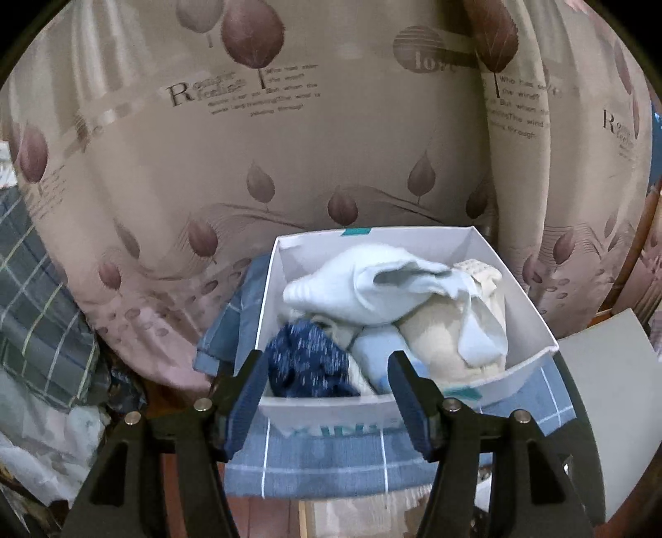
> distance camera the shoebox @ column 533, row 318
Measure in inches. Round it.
8
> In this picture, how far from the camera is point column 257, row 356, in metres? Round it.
0.10
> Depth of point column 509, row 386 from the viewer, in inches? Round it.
8
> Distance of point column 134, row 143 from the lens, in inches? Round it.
11
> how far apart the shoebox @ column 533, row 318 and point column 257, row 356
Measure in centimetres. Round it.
28
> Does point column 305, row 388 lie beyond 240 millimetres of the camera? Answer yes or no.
no
